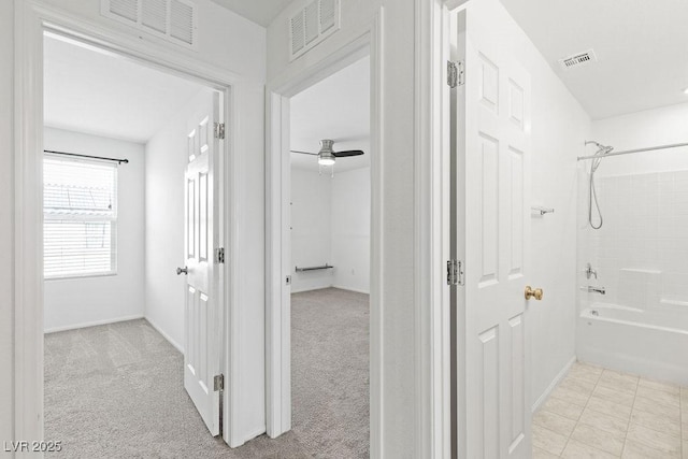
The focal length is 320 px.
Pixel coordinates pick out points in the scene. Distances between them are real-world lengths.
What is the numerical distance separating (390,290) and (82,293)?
4.75 m

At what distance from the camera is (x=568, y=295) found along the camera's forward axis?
2918mm

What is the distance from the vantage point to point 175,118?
3.54 meters

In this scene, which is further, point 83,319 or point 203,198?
point 83,319

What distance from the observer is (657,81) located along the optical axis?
106 inches

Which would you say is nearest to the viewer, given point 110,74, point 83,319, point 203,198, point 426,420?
point 426,420

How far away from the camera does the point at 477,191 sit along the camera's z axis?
1.23 metres

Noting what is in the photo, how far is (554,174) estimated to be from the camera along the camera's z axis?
2566mm

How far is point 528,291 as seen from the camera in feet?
5.35

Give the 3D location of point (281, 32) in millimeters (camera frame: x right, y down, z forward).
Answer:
(-376, -1175, 1904)

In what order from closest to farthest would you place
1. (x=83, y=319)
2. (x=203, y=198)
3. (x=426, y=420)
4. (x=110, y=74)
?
(x=426, y=420)
(x=203, y=198)
(x=110, y=74)
(x=83, y=319)

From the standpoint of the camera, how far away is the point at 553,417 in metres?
2.24

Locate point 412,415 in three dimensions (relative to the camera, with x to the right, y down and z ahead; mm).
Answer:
(253, 690, 1184)

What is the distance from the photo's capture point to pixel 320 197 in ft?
23.6

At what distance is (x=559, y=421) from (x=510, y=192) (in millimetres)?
1788

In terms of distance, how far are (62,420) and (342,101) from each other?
3.37m

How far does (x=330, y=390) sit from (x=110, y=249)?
12.5 ft

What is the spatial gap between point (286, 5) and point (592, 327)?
3.77 metres

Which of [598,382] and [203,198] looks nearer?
[203,198]

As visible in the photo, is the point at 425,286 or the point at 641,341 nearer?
the point at 425,286

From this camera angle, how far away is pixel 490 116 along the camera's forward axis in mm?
1348

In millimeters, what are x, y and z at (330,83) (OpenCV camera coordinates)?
(-119, -1293, 2820)

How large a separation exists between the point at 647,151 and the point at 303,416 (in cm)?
392
